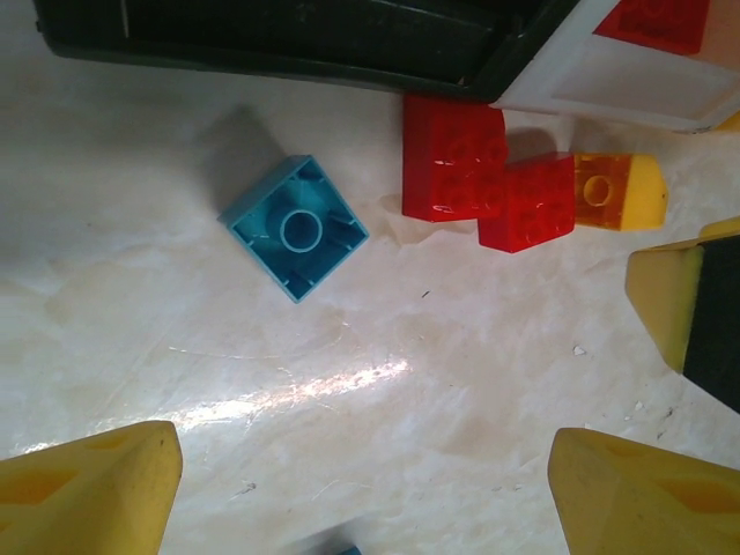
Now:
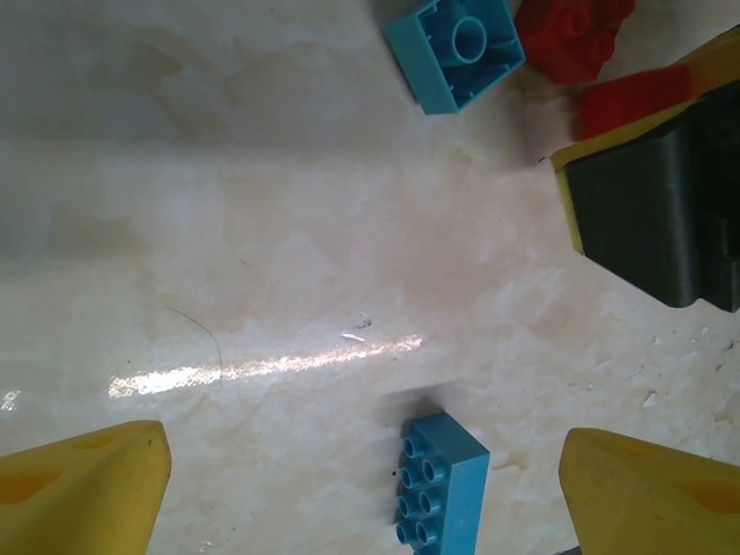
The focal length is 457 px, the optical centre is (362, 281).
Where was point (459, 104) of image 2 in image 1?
[299, 295]
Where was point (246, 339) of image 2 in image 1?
hidden
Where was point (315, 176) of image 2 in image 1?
[167, 366]
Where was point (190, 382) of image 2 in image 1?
out of view
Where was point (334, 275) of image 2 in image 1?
[206, 452]
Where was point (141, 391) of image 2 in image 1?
out of view
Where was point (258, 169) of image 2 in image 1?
[100, 374]
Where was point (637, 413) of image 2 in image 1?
hidden
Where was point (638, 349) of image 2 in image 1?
hidden
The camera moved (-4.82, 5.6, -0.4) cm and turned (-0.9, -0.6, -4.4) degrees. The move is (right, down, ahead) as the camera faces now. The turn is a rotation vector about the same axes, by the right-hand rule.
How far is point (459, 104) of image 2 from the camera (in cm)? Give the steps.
Same point in image 1: (299, 295)
Lens distortion: small
Corrected for the turn = (299, 295) rotated by (0.9, 0.6, 4.4) degrees = (303, 283)
Disparity in y = 283 - 104 = 179 px
Pixels from centre = 283 - 281 = 2 px
Depth = (focal length × move down - pixels from centre × move ahead) / disparity = (457 × 5.6 - 2 × (-0.4)) / 179 = (2559.2 - (-0.8)) / 179 = 2560 / 179 = 14.3 cm
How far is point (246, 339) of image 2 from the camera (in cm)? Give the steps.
Same point in image 1: hidden, so can't triangulate
Estimated depth ≈ 16.0 cm
